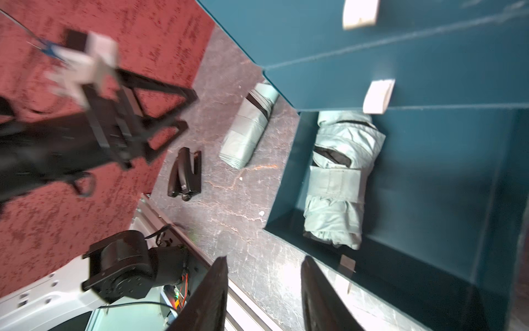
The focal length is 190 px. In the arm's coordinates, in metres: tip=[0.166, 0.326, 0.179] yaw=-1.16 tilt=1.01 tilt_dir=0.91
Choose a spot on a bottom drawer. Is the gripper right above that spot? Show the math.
Bottom drawer: at (436, 256)
Where the gripper would land: (347, 253)
Offset right in the image ≈ 0.078 m
Offset up in the image ≈ 0.000 m
Image right, in the arm's axes = (cos(yaw), sin(yaw)) = (cos(-1.16), sin(-1.16)) = (0.399, -0.917)
Image up, in the arm's axes = (-sin(yaw), cos(yaw)) = (0.917, 0.399)
Move = offset right × image right + offset up × image up = 0.078 × (0.399, -0.917) + 0.000 × (0.917, 0.399) = (0.031, -0.072) m
Target = tip + move = (0.166, 0.326) + (0.031, -0.072) = (0.197, 0.254) m
Distance to move = √(0.031² + (-0.072)²) = 0.078 m
Lined up (within 0.02 m)? 0.078 ≥ 0.02, so no
